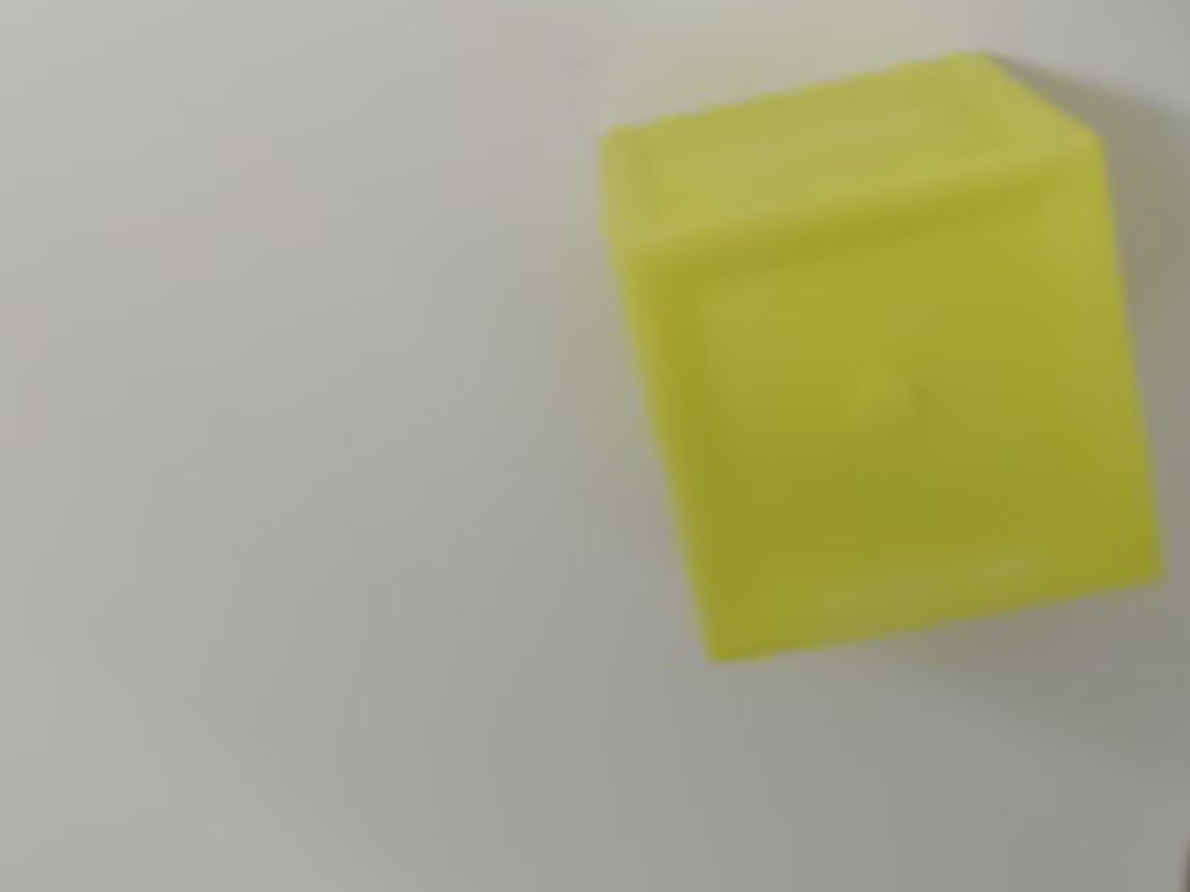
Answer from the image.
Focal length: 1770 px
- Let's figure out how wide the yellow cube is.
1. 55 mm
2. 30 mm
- 1
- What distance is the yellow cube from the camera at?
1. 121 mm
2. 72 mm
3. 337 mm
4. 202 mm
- 4
